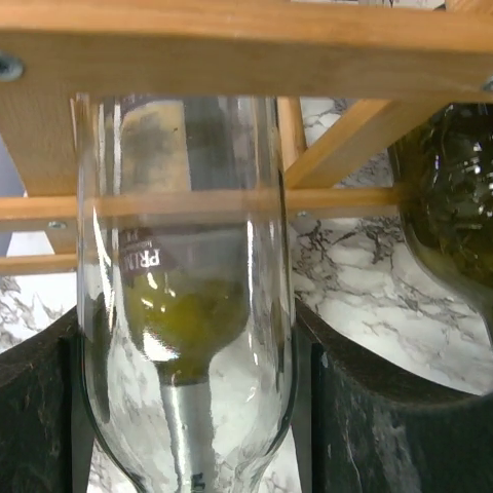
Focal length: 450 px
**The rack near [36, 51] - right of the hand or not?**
no

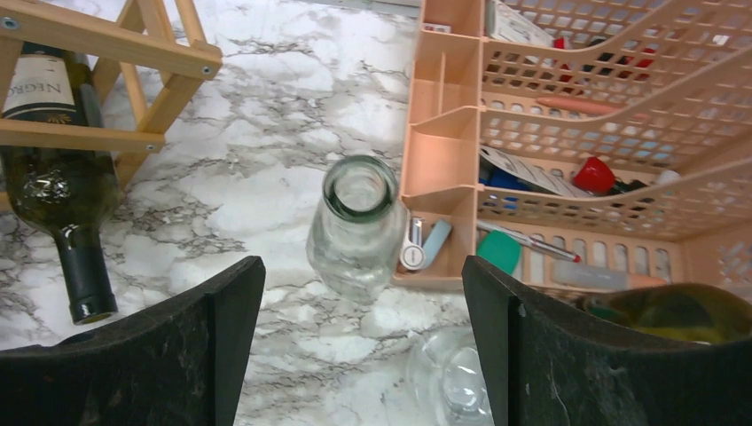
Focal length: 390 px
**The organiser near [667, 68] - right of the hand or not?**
yes

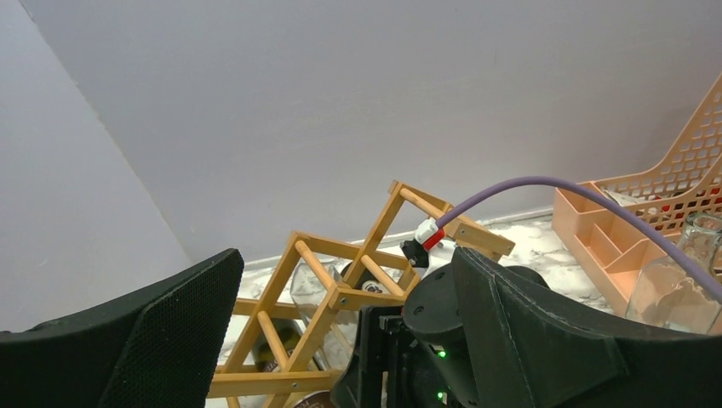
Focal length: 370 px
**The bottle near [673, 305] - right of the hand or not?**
yes

